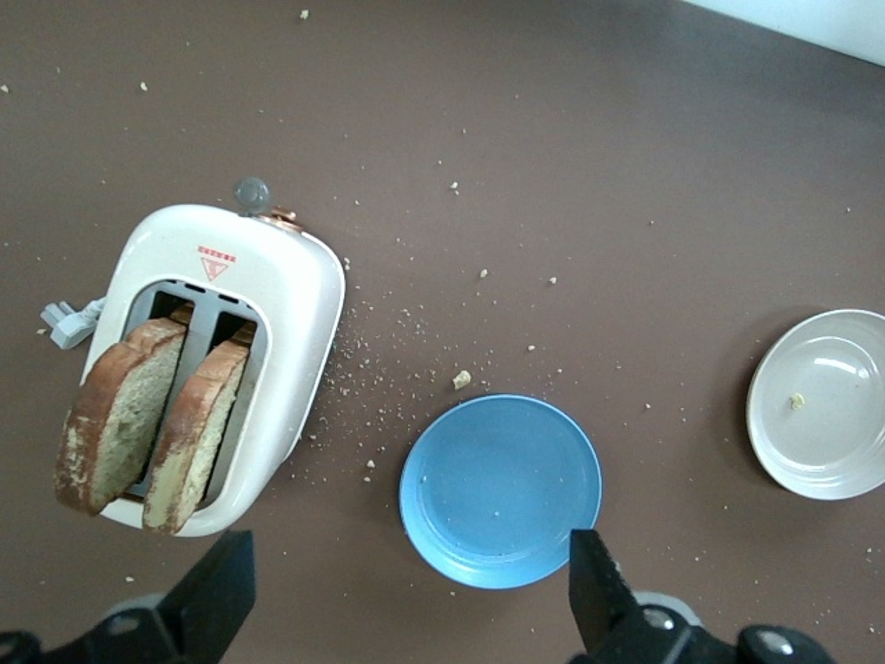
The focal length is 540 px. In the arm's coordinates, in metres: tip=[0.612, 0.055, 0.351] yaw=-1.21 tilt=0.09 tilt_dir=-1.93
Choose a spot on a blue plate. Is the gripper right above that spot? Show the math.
Blue plate: at (502, 476)
Spot straight below the gripper: (410, 348)
Error right in the picture ≈ 0.087 m
Error up in the picture ≈ -0.131 m
Picture right, in the arm's axes = (cos(yaw), sin(yaw)) = (cos(-1.21), sin(-1.21)) = (0.353, -0.936)
Picture up, in the arm's axes = (-sin(yaw), cos(yaw)) = (0.936, 0.353)
Move = error right * picture right + error up * picture up = 0.087 * (0.353, -0.936) + (-0.131) * (0.936, 0.353) = (-0.092, -0.128) m
Target = tip + move = (0.612, 0.055) + (-0.092, -0.128) = (0.520, -0.073) m
Length of the move = sqrt((-0.092)^2 + (-0.128)^2) = 0.158 m
Lined up (within 0.02 m)? 0.158 >= 0.02, so no
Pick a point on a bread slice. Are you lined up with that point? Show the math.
Bread slice: at (115, 415)
Spot straight below the gripper: (410, 348)
Error right in the picture ≈ -0.158 m
Error up in the picture ≈ 0.006 m, after correcting for the viewing angle (in raw pixels, the point is below the landing spot)
Picture right, in the arm's axes = (cos(yaw), sin(yaw)) = (cos(-1.21), sin(-1.21)) = (0.353, -0.936)
Picture up, in the arm's axes = (-sin(yaw), cos(yaw)) = (0.936, 0.353)
Move = error right * picture right + error up * picture up = -0.158 * (0.353, -0.936) + 0.006 * (0.936, 0.353) = (-0.050, 0.150) m
Target = tip + move = (0.612, 0.055) + (-0.050, 0.150) = (0.562, 0.205) m
Length of the move = sqrt((-0.050)^2 + 0.150^2) = 0.158 m
Lined up (within 0.02 m)? 0.158 >= 0.02, so no
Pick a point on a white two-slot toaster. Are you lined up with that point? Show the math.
White two-slot toaster: at (253, 269)
Spot straight below the gripper: (410, 348)
Error right in the picture ≈ -0.097 m
Error up in the picture ≈ 0.081 m
Picture right, in the arm's axes = (cos(yaw), sin(yaw)) = (cos(-1.21), sin(-1.21)) = (0.353, -0.936)
Picture up, in the arm's axes = (-sin(yaw), cos(yaw)) = (0.936, 0.353)
Move = error right * picture right + error up * picture up = -0.097 * (0.353, -0.936) + 0.081 * (0.936, 0.353) = (0.042, 0.119) m
Target = tip + move = (0.612, 0.055) + (0.042, 0.119) = (0.654, 0.174) m
Length of the move = sqrt(0.042^2 + 0.119^2) = 0.126 m
Lined up (within 0.02 m)? 0.126 >= 0.02, so no
